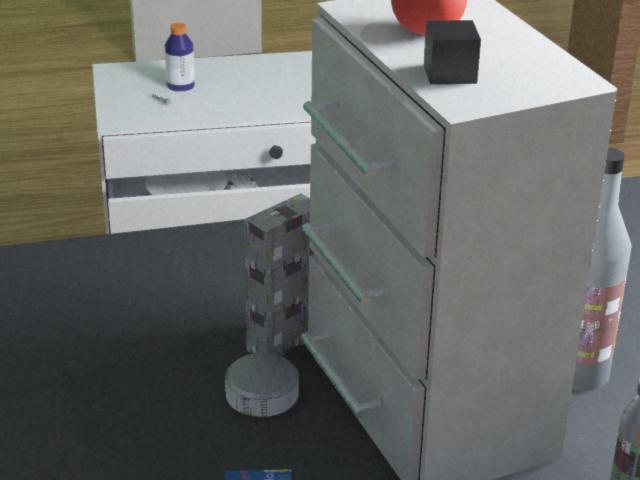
### Distance between the box at x=277, y=276 and the can at x=261, y=385 please
Tell me briefly.
About 0.13 meters.

### how far the surface at x=328, y=299 from the block at x=452, y=52
Answer in a sentence.
It comes to 0.40 meters.

### From the camera, how far is the can at x=261, y=385? Answer in a sentence.
That's 1.54 meters.

### From the camera, how far is the box at x=277, y=276? Tell me briefly.
Close to 1.57 meters.

### How far away does the block at x=452, y=52 sit from the point where this was shot? Tell me briefly.
Roughly 1.24 meters from the viewpoint.

### Taking 3.3 meters as the threshold, is the surface at x=445, y=454 beyond it from the camera?
no

### Tell me the distance from the camera to the surface at x=380, y=206. Answer in a sentence.
The camera is 1.34 meters from the surface at x=380, y=206.

